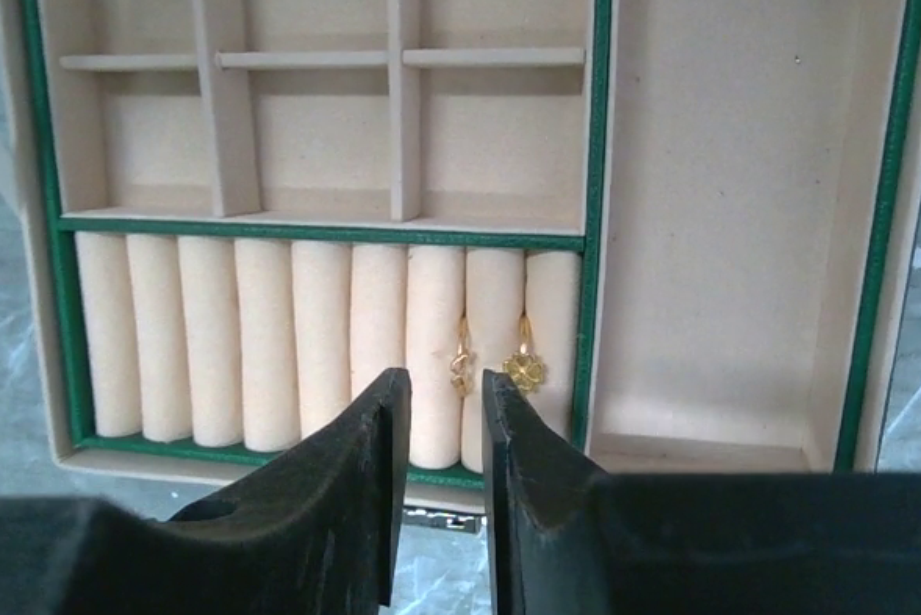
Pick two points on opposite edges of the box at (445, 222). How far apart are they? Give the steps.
Physical size ≈ 22.3 cm
Opposite edges: (24, 222), (915, 222)
Apparent size = 915 − 24 = 891 px
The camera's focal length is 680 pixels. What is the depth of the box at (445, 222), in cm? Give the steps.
Depth = focal length × physical size / apparent size = 680 × 22.3 / 891 = 17.0 cm
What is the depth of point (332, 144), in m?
0.187
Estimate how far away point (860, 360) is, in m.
0.161
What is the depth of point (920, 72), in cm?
14.4
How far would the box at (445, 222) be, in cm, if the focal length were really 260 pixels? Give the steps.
Depth = focal length × physical size / apparent size = 260 × 22.3 / 891 = 6.5 cm
